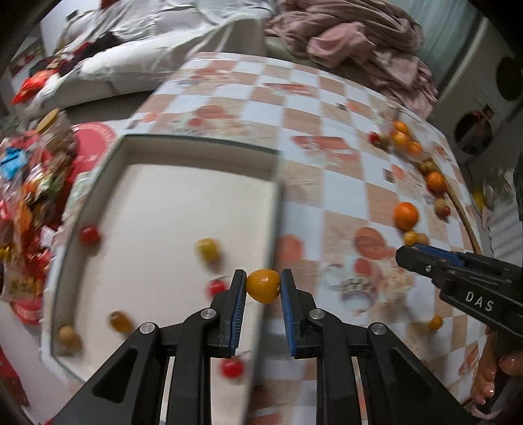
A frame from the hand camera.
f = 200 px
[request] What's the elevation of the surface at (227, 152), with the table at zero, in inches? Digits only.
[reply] 0.8
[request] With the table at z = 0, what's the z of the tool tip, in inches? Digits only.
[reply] 2.4
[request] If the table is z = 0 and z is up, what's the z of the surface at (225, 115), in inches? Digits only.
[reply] 0.0
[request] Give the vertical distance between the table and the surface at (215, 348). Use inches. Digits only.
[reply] 4.7
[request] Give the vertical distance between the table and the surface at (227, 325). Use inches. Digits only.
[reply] 4.5
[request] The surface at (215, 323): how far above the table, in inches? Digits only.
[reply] 4.4
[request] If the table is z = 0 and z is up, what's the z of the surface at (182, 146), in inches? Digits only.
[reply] 0.8
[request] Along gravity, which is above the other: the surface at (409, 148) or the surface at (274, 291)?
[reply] surface at (274, 291)
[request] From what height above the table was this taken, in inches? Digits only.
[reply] 7.6
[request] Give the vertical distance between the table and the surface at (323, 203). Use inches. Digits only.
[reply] 0.0
